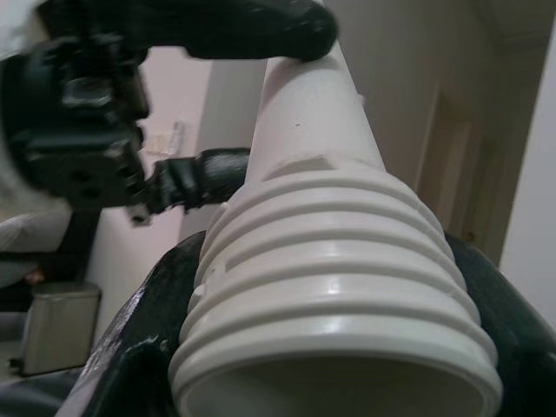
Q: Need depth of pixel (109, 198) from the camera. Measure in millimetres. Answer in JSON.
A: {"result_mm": 122}
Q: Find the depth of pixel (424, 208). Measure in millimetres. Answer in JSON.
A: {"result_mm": 65}
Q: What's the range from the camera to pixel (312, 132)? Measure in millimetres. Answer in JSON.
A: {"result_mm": 77}
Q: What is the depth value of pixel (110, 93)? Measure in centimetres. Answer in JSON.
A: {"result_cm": 10.6}
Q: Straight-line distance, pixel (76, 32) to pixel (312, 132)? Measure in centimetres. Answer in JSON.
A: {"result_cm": 7.8}
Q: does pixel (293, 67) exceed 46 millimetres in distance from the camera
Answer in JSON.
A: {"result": true}
